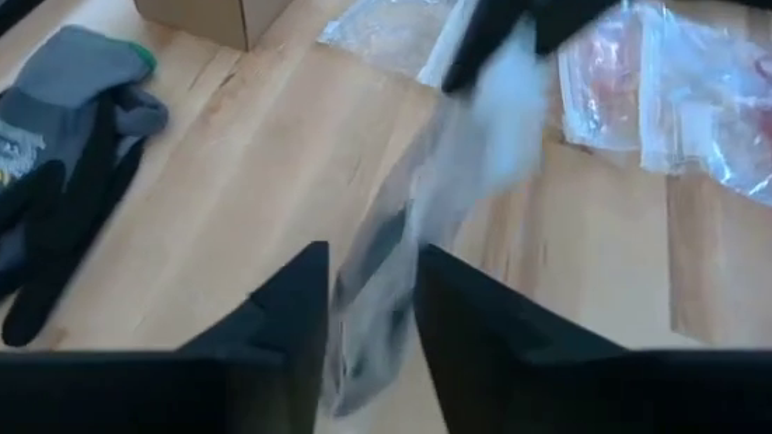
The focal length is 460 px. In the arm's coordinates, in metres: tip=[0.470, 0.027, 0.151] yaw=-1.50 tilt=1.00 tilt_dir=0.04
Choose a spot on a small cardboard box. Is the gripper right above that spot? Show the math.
Small cardboard box: at (222, 4)
Where the gripper would land: (344, 400)
Gap right in the image ≈ -0.086 m
Gap up in the image ≈ 0.249 m
Image right, in the arm's axes = (cos(yaw), sin(yaw)) = (cos(-1.50), sin(-1.50)) = (0.071, -0.997)
Image up, in the arm's axes = (-sin(yaw), cos(yaw)) = (0.997, 0.071)
Move = gap right * image right + gap up * image up = -0.086 * (0.071, -0.997) + 0.249 * (0.997, 0.071) = (0.242, 0.103) m
Target = tip + move = (0.470, 0.027) + (0.242, 0.103) = (0.712, 0.130) m
Length of the move = sqrt(0.242^2 + 0.103^2) = 0.263 m
Lined up (within 0.02 m)? 0.263 >= 0.02, so no
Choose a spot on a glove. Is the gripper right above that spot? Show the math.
Glove: at (3, 188)
Where the gripper would land: (344, 400)
Gap right in the image ≈ -0.200 m
Gap up in the image ≈ 0.110 m
Image right, in the arm's axes = (cos(yaw), sin(yaw)) = (cos(-1.50), sin(-1.50)) = (0.071, -0.997)
Image up, in the arm's axes = (-sin(yaw), cos(yaw)) = (0.997, 0.071)
Move = gap right * image right + gap up * image up = -0.200 * (0.071, -0.997) + 0.110 * (0.997, 0.071) = (0.095, 0.207) m
Target = tip + move = (0.470, 0.027) + (0.095, 0.207) = (0.565, 0.234) m
Length of the move = sqrt(0.095^2 + 0.207^2) = 0.228 m
Lined up (within 0.02 m)? 0.228 >= 0.02, so no
